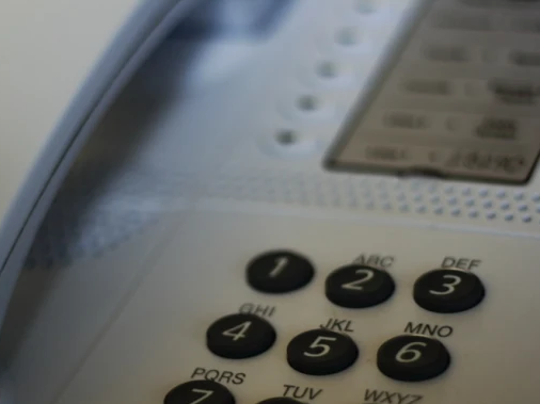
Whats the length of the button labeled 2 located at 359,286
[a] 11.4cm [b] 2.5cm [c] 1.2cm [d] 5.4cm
c
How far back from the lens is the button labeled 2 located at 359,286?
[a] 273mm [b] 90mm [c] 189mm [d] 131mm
a
